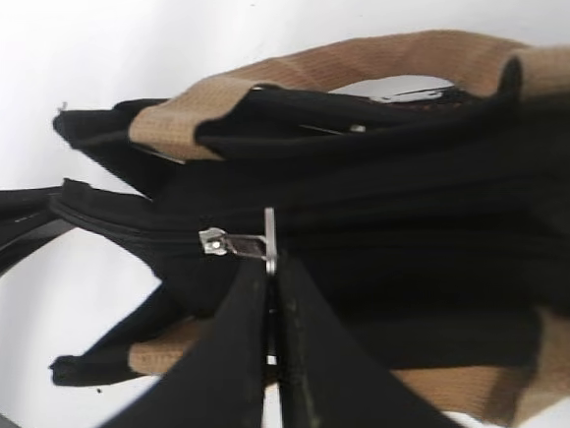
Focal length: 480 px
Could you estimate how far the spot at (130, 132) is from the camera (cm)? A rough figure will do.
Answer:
16 centimetres.
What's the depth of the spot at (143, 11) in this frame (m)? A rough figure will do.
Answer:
0.38 metres.
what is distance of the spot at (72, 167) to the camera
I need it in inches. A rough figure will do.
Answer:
17 inches.
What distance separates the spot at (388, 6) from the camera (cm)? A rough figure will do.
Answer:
30 centimetres.
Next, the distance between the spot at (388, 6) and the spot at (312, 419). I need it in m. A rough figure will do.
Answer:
0.29 metres.
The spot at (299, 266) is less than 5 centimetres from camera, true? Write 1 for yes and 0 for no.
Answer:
0
